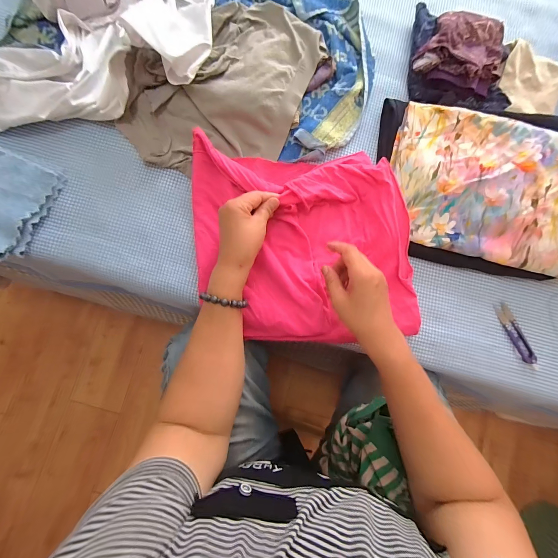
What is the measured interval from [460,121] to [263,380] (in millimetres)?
514

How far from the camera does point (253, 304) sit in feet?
1.30

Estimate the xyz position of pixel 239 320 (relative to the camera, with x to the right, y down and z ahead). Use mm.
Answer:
(-53, 56, 355)

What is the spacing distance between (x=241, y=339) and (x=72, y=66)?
473 mm

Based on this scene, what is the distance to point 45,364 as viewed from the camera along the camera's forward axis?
0.85m

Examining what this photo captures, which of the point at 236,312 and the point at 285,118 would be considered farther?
the point at 285,118

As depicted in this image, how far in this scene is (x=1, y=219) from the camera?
361 millimetres

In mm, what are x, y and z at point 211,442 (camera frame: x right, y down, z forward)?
(-81, 196, 319)

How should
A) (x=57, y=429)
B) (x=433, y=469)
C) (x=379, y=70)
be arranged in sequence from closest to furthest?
(x=433, y=469), (x=379, y=70), (x=57, y=429)

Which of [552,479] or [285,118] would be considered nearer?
[285,118]

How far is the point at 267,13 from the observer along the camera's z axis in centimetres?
42.6

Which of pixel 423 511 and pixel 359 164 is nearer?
pixel 423 511

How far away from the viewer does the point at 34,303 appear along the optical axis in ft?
2.80

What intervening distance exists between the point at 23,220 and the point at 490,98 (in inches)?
29.56

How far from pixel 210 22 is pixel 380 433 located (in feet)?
2.15

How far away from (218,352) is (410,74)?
55.4 centimetres

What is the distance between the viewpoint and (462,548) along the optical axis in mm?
278

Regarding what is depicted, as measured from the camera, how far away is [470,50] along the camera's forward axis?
0.43 m

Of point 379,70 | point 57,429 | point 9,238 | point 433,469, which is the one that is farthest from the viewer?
point 57,429

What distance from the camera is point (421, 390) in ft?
1.03

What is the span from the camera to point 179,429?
302 millimetres

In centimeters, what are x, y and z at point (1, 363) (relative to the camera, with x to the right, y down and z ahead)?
(-87.8, 26.7, 83.8)

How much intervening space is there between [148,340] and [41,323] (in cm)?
35.1
